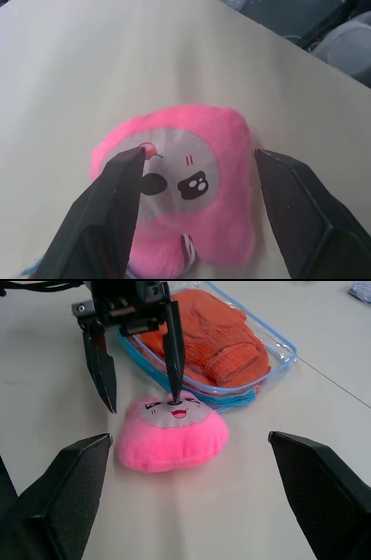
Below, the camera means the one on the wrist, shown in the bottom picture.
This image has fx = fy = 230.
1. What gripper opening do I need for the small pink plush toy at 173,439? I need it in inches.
About 2.2 in, judging by the image.
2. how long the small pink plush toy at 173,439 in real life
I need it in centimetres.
My estimate is 9.0 cm.
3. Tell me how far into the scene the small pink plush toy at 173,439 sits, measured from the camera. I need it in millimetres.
About 178 mm from the camera.
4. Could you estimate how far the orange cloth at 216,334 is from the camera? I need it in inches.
Maybe 11.9 in.
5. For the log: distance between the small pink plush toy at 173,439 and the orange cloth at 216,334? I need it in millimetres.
Roughly 187 mm in a straight line.
